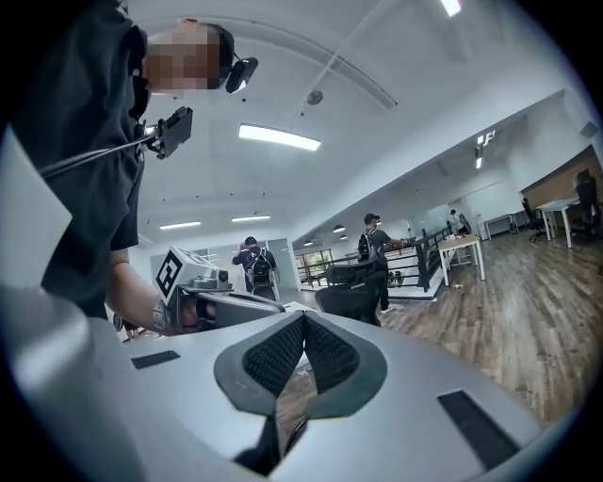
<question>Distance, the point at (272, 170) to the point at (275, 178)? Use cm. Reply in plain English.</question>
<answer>The 3D distance between the point at (272, 170) and the point at (275, 178) comes to 31 cm.</answer>
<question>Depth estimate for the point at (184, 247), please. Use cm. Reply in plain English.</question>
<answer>In camera coordinates, the point at (184, 247) has a depth of 370 cm.</answer>
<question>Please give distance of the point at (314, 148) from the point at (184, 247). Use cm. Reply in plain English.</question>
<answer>In the real scene, the point at (314, 148) and the point at (184, 247) are separated by 459 cm, point to point.</answer>
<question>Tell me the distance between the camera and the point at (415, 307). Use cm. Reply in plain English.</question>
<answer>From the look of it, the point at (415, 307) is 176 cm from the camera.</answer>
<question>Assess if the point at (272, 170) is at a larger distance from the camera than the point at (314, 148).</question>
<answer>yep</answer>
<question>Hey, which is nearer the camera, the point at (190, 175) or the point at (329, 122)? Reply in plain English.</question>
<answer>From the camera's viewpoint, the closer of the point at (190, 175) and the point at (329, 122) is the point at (329, 122).</answer>
